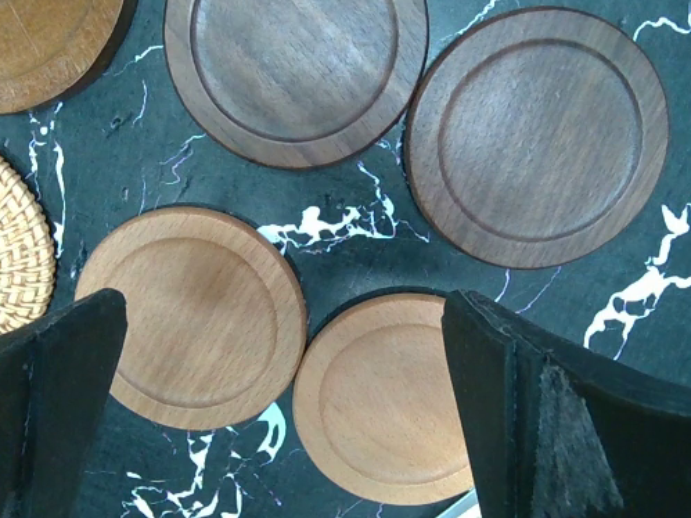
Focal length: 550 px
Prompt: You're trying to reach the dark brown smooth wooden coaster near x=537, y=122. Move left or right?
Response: Right.

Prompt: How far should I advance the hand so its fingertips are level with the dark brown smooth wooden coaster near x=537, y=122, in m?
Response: Roughly 0.065 m.

